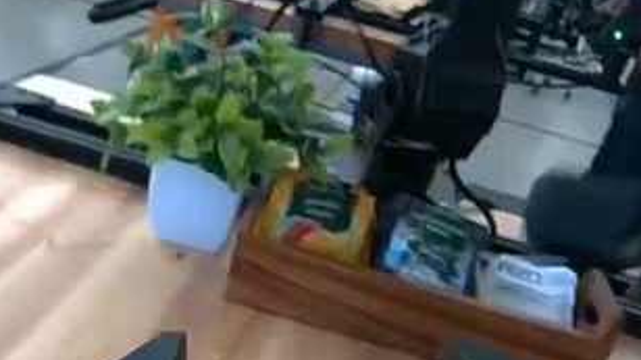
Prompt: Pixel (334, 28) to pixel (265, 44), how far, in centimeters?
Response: 108.5 cm or so.

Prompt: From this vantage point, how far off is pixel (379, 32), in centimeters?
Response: Its depth is about 149.1 cm.

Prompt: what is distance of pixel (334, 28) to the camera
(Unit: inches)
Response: It's about 59.8 in away.

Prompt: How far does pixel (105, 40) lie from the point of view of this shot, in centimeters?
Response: Roughly 398.3 cm from the viewpoint.

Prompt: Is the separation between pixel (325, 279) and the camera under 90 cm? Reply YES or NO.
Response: YES

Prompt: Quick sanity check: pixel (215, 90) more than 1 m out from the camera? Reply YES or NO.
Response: NO

